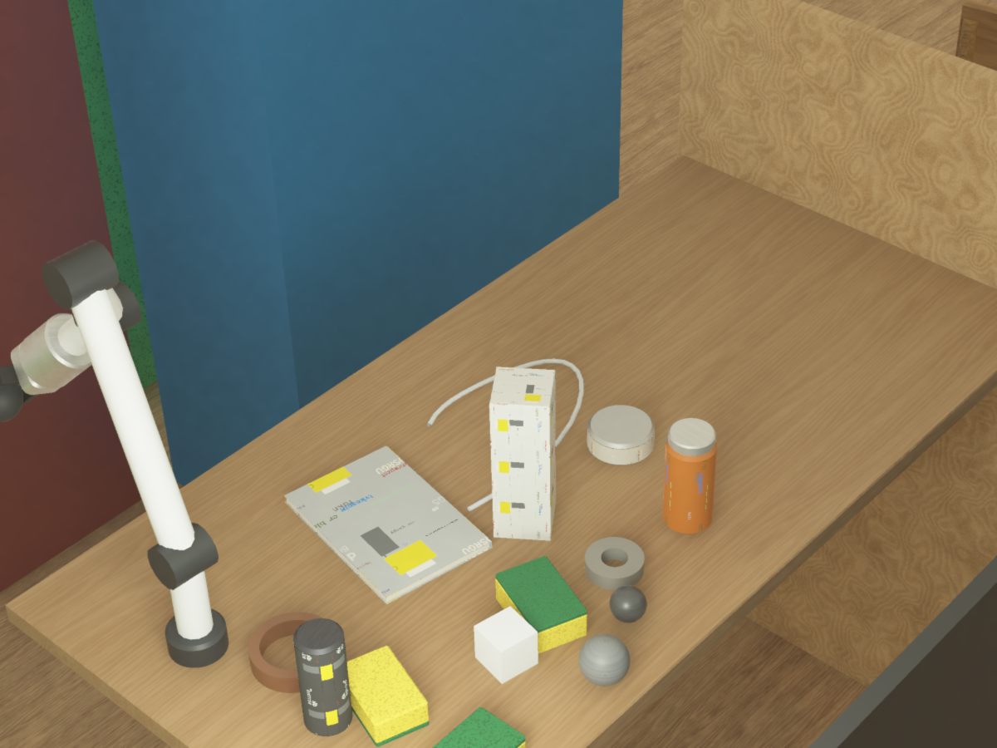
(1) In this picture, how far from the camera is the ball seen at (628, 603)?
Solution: The estimated depth of the ball seen at (628, 603) from the camera is 7 feet.
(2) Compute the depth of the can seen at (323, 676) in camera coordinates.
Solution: From the lens, the can seen at (323, 676) is about 6 feet away.
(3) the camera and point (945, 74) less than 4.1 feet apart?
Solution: no
